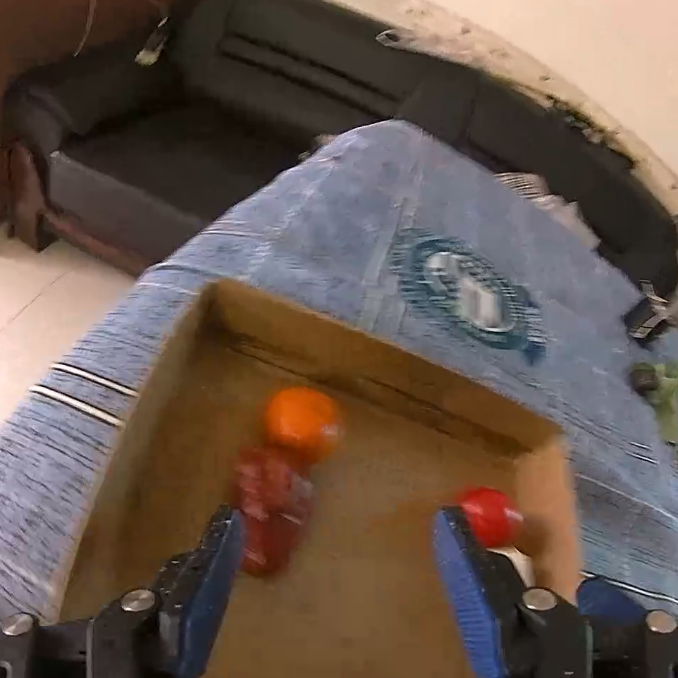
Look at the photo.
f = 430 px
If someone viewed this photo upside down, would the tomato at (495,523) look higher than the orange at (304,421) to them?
yes

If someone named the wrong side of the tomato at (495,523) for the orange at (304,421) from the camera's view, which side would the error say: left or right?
right

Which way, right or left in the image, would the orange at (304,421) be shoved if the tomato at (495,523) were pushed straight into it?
left

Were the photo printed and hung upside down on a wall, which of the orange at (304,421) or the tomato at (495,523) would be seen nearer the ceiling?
the tomato

